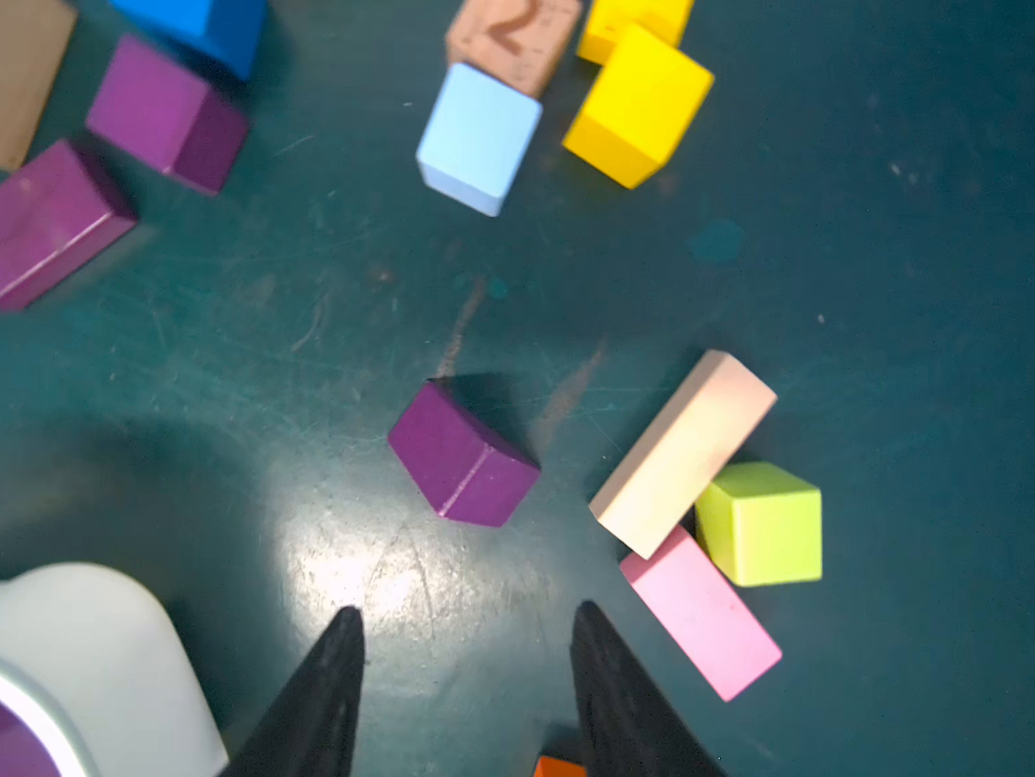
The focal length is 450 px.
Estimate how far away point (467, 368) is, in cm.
17.6
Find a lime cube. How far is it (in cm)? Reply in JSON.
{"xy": [762, 522], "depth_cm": 15.2}
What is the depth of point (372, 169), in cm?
16.8
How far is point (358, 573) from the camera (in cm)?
18.5
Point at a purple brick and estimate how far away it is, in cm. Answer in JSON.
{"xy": [463, 452], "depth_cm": 15.3}
